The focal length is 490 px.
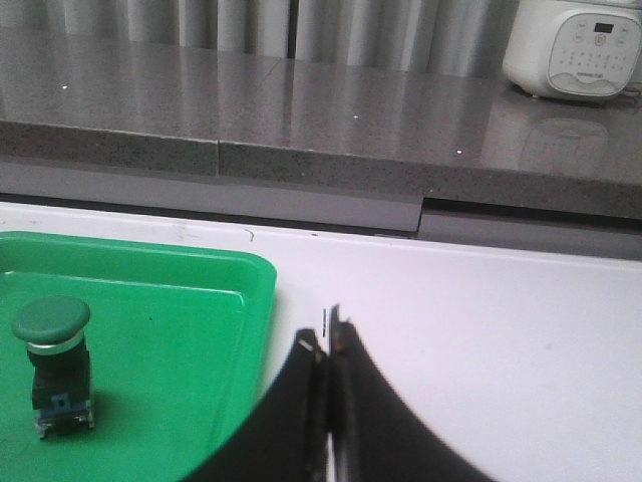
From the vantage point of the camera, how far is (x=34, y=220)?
524 millimetres

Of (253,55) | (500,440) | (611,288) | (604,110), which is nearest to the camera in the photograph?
(500,440)

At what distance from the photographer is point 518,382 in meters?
0.370

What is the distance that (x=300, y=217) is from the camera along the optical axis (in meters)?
0.568

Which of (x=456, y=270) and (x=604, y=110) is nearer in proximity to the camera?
(x=456, y=270)

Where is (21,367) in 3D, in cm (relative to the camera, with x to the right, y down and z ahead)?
(-20.1, 9.3, 33.7)

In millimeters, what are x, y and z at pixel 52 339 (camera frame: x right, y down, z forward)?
(-138, 58, 260)

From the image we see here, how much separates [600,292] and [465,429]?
263 millimetres

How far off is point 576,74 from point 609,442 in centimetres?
73.9

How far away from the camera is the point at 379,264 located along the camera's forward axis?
0.508 meters

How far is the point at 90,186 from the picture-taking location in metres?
0.552

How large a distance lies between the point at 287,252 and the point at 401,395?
208 mm

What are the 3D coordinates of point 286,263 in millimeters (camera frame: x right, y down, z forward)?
(-32, 34, 493)

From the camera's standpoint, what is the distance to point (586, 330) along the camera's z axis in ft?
1.438

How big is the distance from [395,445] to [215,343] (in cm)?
32.3

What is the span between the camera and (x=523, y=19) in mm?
924

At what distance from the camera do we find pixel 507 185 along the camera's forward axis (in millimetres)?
525

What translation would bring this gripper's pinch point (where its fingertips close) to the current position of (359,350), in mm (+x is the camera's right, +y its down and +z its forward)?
(5, -8, -18)

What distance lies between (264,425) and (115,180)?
52.6 cm

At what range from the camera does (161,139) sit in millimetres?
516

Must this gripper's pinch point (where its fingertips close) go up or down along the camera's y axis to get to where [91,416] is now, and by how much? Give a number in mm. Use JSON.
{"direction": "down", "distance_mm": 78}

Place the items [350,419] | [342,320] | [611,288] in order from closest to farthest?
[350,419]
[342,320]
[611,288]

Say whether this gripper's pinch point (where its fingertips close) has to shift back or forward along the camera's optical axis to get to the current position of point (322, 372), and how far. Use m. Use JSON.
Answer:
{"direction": "back", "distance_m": 0.026}

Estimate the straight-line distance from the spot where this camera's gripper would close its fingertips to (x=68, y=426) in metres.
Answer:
0.245

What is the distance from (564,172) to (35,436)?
52.9cm

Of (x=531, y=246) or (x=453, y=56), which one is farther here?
(x=453, y=56)

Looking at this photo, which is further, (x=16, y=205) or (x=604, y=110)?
(x=604, y=110)
